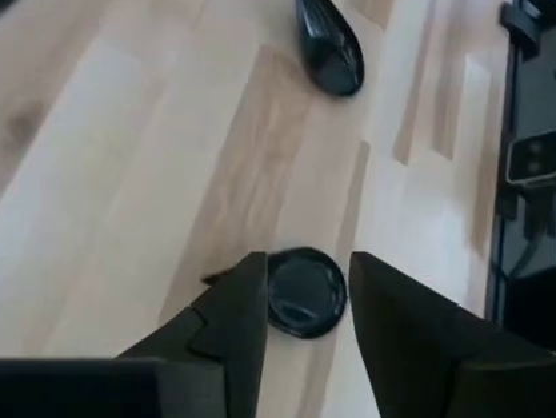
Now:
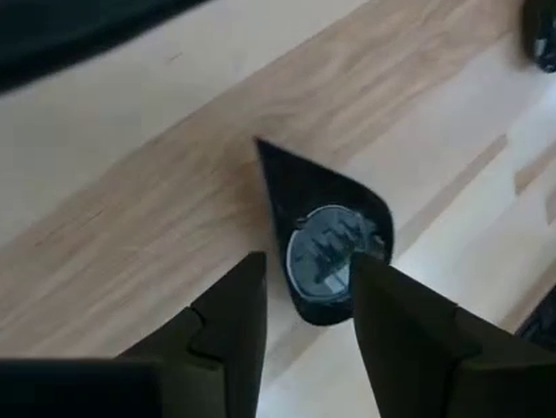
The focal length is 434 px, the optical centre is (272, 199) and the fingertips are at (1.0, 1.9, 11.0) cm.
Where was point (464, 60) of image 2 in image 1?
[298, 134]
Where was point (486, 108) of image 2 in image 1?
[336, 142]
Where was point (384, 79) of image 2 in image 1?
[258, 185]
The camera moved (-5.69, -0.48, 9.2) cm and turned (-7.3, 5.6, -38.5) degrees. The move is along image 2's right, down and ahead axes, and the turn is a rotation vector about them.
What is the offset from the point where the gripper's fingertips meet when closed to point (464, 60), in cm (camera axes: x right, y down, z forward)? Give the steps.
In image 1: (298, 134)
Lens distortion: small
With the camera's turn undone = (298, 134) rotated by (7.3, -5.6, 38.5) degrees = (312, 98)
Disparity in x = 312 - 464 = -152 px
Pixels from centre = 312 - 272 = 40 px
Depth = (focal length * move right - pixels from centre * move ahead) / disparity = (434 * (-5.69) - 40 * 9.2) / (-152) = (-2469.46 - 368) / (-152) = -2837.46 / (-152) = 18.7 cm
Right of the camera = (x - centre x) * depth / focal length = (464 - 272) * 18.7 / 434 = 8.3 cm
Down from the camera = (y - centre y) * depth / focal length = (60 - 199) * 18.7 / 434 = -6.0 cm
From the fingertips = (right, down, depth) - fingertips = (8.3, -6.0, 18.7) - (1.0, 1.9, 11.0) = (7.3, -7.9, 7.7) cm
Between the fingers? no
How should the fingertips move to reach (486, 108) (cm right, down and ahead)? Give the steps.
In image 1: (336, 142)
Lens distortion: small
With the camera's turn undone = (336, 142) rotated by (7.3, -5.6, 38.5) degrees = (336, 129)
Disparity in x = 336 - 486 = -150 px
Pixels from centre = 336 - 272 = 64 px
Depth = (focal length * move right - pixels from centre * move ahead) / disparity = (434 * (-5.69) - 64 * 9.2) / (-150) = (-2469.46 - 588.8) / (-150) = -3058.26 / (-150) = 20.4 cm
Right of the camera = (x - centre x) * depth / focal length = (486 - 272) * 20.4 / 434 = 10.1 cm
Down from the camera = (y - centre y) * depth / focal length = (108 - 199) * 20.4 / 434 = -4.3 cm
From the fingertips = (right, down, depth) - fingertips = (10.1, -4.3, 20.4) - (1.0, 1.9, 11.0) = (9.1, -6.2, 9.4) cm
Between the fingers? no
